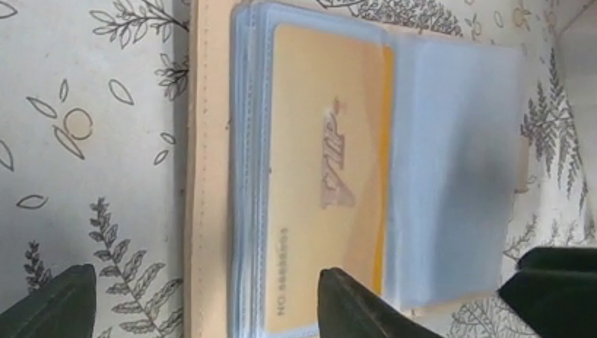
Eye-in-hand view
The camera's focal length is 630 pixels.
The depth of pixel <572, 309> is 0.208 m.
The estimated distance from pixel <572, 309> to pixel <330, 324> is 0.110 m.
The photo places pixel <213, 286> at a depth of 0.169 m.
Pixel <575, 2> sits 0.337 m from the camera.
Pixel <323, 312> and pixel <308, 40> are 0.080 m apart.
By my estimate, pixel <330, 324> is 0.133 m from the camera.
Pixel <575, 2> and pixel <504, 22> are 0.073 m apart.
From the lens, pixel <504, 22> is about 0.286 m away.
